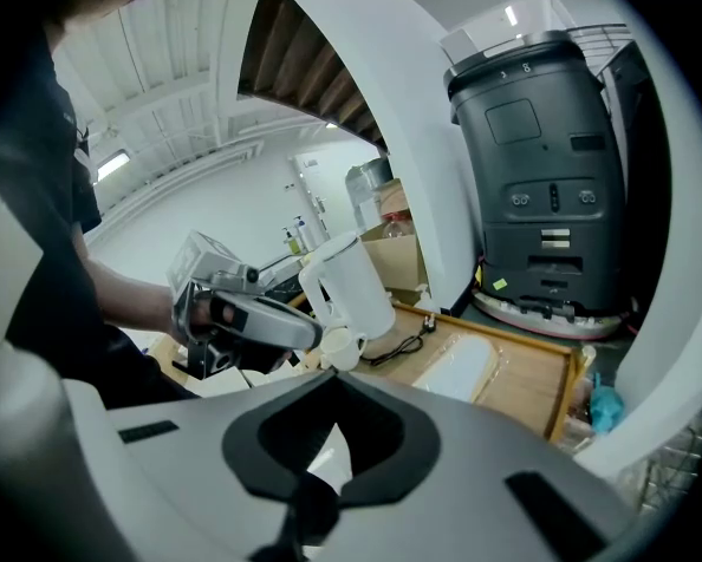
Prompt: How much distance separates the camera from the slippers at pixel (x=461, y=364)? No need to be exact. Reply in plain English.
Response: 27 centimeters or so.

Prompt: Kindly provide the distance between the slippers at pixel (x=461, y=364) and the surface at (x=436, y=161). No need to be exact. Reply in plain English.
Response: About 77 centimeters.

Prompt: The surface at (x=437, y=201) or the surface at (x=238, y=215), which one's closer? Reply in plain English.
Response: Closer: the surface at (x=437, y=201)

Prompt: Relative to the camera, is the surface at (x=436, y=161) nearer than the surface at (x=339, y=136)?
Response: Yes.

Prompt: Assess if the surface at (x=307, y=366) is at a larger distance from the camera than the surface at (x=244, y=322).
Response: Yes.

Prompt: Checking: how far is the surface at (x=415, y=139) from my camera right now? No need to be exact. Reply in plain English.
Response: 57 centimeters, roughly.

